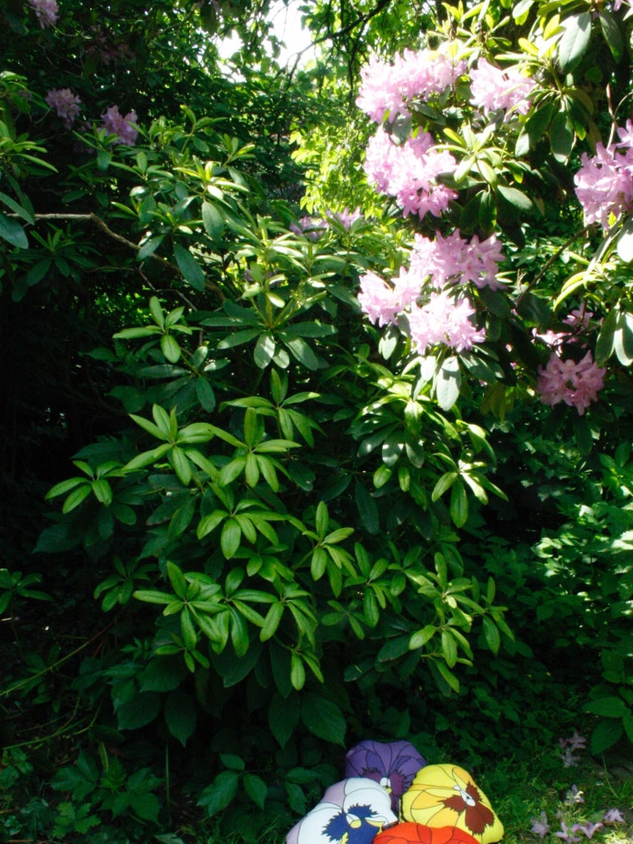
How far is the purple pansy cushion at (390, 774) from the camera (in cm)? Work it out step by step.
Opposite edges: (354, 746), (410, 786)
Real size ≈ 23.8 cm
Apparent size = √((410 - 354)² + (786 - 746)²) = 69 px
Focal length ≈ 810 px
Depth = focal length · real size / apparent size = 810 · 23.8 / 69 = 279.4 cm
